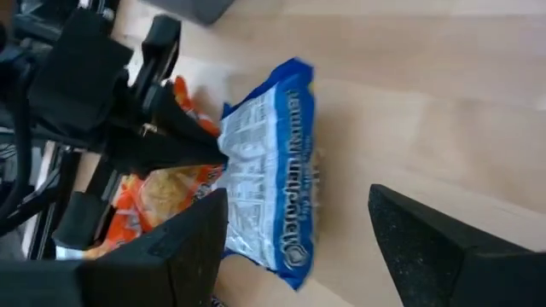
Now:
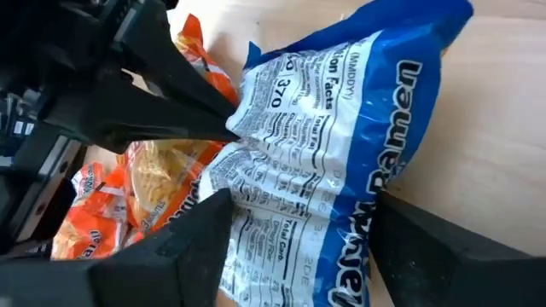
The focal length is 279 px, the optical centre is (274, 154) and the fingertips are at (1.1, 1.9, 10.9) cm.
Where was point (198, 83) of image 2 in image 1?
[194, 127]
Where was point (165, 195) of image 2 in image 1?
[174, 206]
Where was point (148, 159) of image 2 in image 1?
[160, 183]
